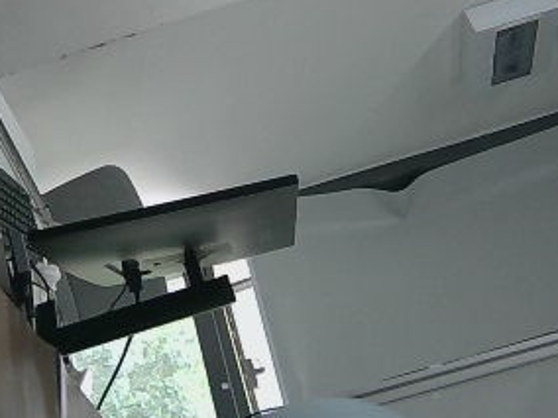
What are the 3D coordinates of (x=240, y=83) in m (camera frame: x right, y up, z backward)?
(-0.111, 0.364, -2.646)

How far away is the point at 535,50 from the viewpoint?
277.8cm

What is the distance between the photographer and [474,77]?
2825mm

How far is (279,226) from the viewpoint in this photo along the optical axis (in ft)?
4.150

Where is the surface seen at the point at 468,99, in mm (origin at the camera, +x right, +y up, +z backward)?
(593, 350, -3005)

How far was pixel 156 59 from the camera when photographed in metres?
2.479

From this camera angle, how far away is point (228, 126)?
9.150ft

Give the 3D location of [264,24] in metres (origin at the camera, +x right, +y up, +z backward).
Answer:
(-0.041, 0.501, -2.483)

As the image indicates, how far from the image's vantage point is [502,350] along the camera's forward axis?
55.82 inches

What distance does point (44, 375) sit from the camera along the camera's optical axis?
1.040 metres

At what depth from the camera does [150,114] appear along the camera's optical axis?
2.649 m

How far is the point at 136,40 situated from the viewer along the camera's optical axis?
2.398m
